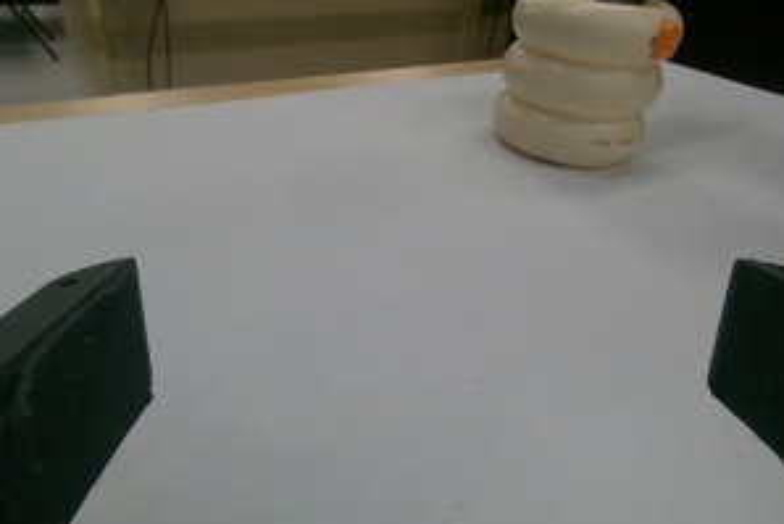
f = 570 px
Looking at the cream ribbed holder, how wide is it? around 9.7 cm
